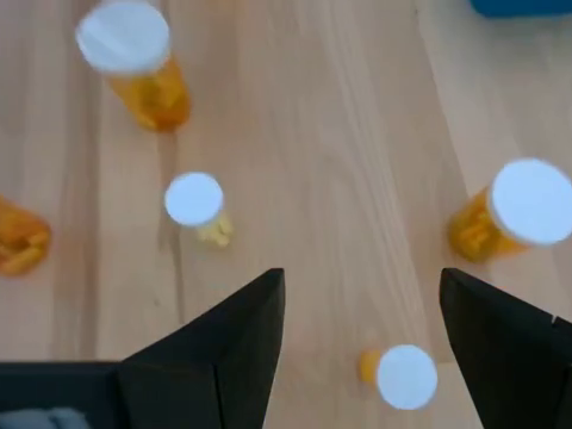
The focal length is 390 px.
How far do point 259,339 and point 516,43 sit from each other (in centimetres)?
32.0

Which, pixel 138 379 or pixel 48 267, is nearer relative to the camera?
pixel 138 379

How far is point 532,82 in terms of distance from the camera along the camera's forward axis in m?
0.27

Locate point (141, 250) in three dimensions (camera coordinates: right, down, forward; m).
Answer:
(-0.085, 0.022, 0.238)

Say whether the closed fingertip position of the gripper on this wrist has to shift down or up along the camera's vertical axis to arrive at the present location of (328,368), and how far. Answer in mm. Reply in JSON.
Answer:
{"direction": "down", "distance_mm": 68}

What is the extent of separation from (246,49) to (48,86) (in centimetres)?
13.5

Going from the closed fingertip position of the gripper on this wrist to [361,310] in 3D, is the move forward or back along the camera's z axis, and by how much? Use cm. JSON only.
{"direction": "forward", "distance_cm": 11.7}

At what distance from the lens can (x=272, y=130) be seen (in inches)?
10.34

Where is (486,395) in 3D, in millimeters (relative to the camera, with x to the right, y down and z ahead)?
(43, 38, 77)

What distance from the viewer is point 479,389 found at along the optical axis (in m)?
0.08

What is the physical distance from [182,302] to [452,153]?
19.8cm

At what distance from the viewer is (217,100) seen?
27.1 centimetres

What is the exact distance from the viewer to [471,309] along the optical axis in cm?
8.3

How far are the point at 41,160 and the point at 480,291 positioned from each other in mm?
269

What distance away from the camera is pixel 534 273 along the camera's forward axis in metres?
0.23

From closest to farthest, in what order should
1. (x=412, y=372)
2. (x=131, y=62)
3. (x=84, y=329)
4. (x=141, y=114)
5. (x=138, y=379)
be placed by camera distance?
(x=138, y=379)
(x=412, y=372)
(x=131, y=62)
(x=84, y=329)
(x=141, y=114)

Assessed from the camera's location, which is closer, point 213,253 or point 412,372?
point 412,372

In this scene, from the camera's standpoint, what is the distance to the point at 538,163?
0.595 feet

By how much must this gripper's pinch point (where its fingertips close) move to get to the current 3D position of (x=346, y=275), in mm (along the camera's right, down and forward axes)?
(15, 18, 123)

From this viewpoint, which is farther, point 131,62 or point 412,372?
point 131,62

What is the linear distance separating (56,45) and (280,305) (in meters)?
0.28

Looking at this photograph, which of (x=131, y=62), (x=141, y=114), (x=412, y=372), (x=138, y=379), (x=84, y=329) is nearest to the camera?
(x=138, y=379)

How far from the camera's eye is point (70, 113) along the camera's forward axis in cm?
26.9

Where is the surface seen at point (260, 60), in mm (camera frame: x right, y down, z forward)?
(-18, -111, 281)

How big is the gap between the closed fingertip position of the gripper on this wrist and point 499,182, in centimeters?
11.4

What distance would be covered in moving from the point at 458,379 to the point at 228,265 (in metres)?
0.15

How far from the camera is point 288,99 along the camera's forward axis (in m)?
0.27
